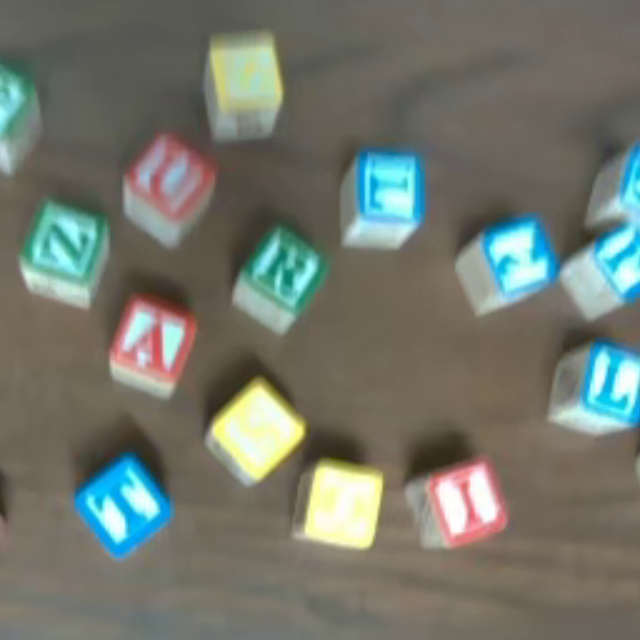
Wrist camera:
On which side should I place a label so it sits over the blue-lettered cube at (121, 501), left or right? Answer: Left.
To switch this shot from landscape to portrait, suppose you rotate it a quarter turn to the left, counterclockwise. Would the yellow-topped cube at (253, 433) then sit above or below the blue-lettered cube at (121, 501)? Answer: Above.
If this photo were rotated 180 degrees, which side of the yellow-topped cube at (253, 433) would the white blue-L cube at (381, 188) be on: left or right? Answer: Left.
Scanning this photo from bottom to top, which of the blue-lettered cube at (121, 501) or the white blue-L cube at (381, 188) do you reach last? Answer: The white blue-L cube.
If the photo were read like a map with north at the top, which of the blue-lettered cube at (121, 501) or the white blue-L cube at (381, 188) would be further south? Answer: The blue-lettered cube.
